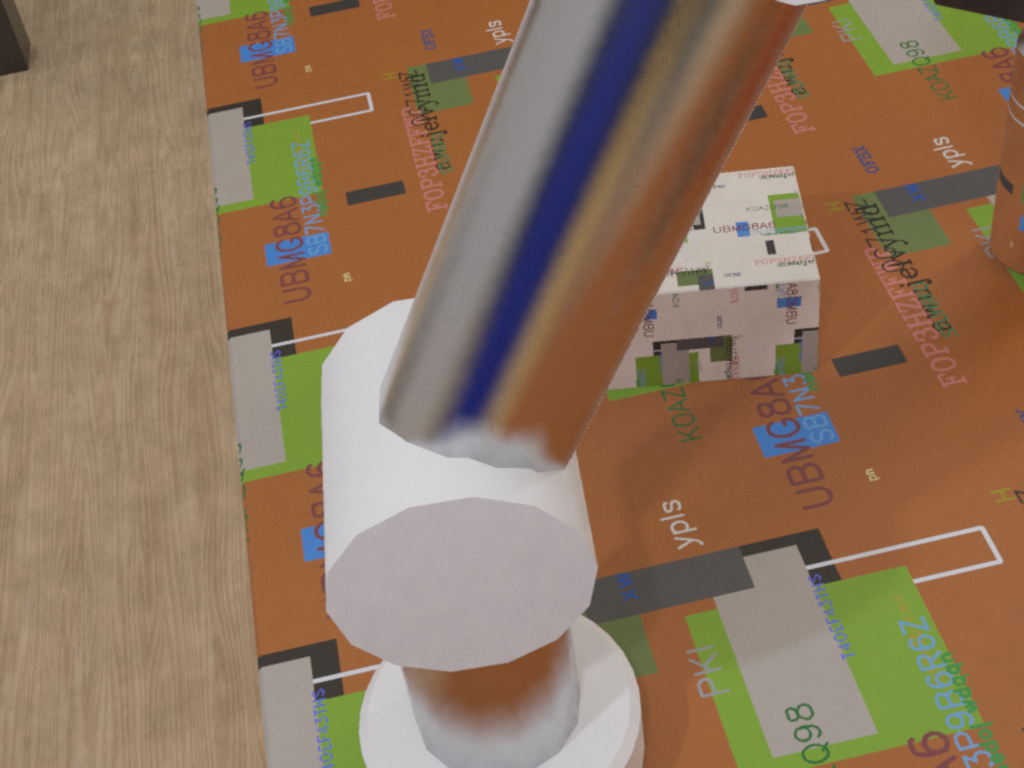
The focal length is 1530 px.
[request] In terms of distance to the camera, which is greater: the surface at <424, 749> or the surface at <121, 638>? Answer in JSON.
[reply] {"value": "surface at <121, 638>"}
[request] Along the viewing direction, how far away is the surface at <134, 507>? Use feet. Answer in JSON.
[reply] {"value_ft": 6.8}
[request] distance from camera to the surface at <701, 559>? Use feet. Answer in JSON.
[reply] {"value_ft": 2.3}
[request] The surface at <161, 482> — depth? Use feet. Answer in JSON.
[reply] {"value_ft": 6.9}
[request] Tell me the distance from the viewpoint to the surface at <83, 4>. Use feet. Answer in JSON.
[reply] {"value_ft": 10.0}
